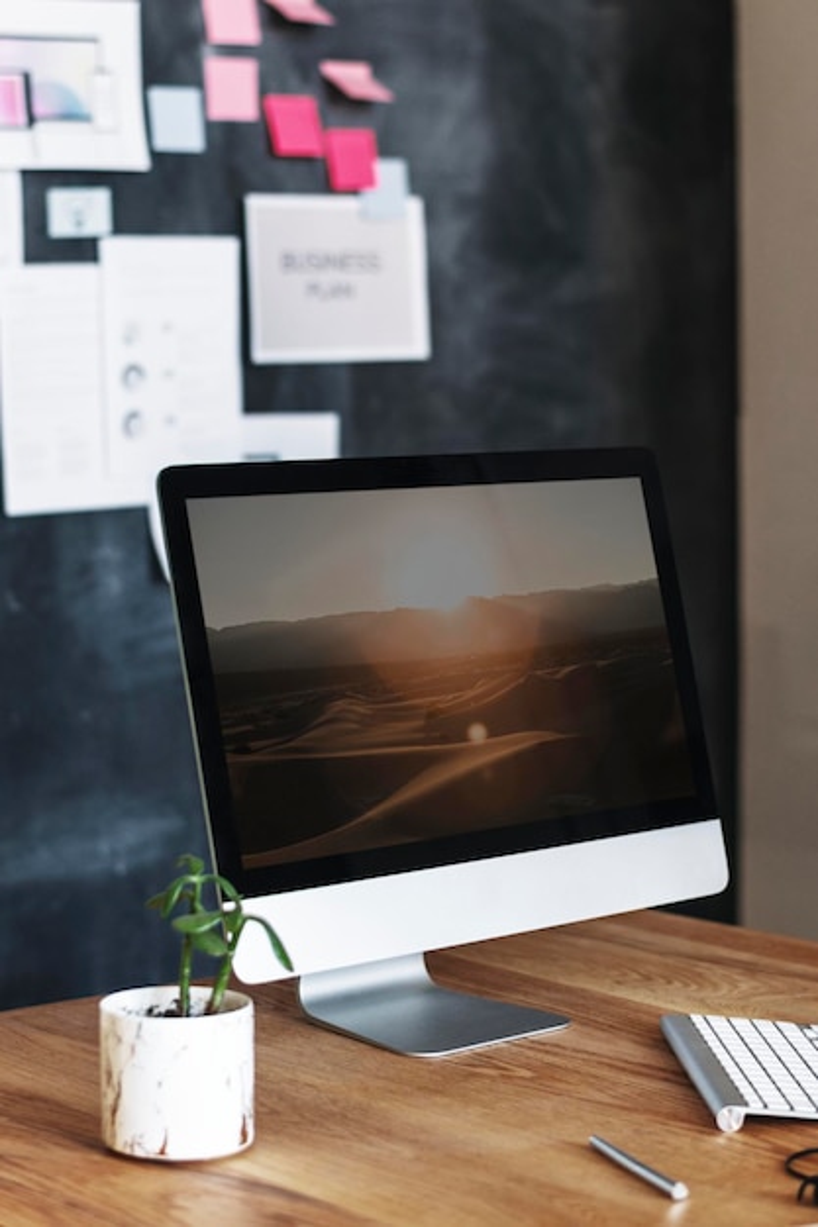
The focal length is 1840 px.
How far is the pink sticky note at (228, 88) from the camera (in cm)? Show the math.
Edge pixels: (231, 56), (231, 122)
True span ≈ 8.9 cm
Span in the image = 122 - 56 = 66 px
Depth = focal length * true span / span in the image = 1840 * 8.9 / 66 = 248.1 cm
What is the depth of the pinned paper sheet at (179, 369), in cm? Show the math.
Edge pixels: (139, 236), (145, 502)
True span ≈ 35.7 cm
Span in the image = sqrt((145 - 139)^2 + (502 - 236)^2) = 266 px
Depth = focal length * true span / span in the image = 1840 * 35.7 / 266 = 246.9 cm
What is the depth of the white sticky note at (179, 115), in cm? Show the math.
Edge pixels: (176, 86), (176, 153)
True span ≈ 8.9 cm
Span in the image = 153 - 86 = 67 px
Depth = focal length * true span / span in the image = 1840 * 8.9 / 67 = 244.4 cm
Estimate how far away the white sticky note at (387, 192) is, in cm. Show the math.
Edge pixels: (384, 158), (384, 219)
True span ≈ 8.7 cm
Span in the image = 219 - 158 = 61 px
Depth = focal length * true span / span in the image = 1840 * 8.7 / 61 = 262.4 cm
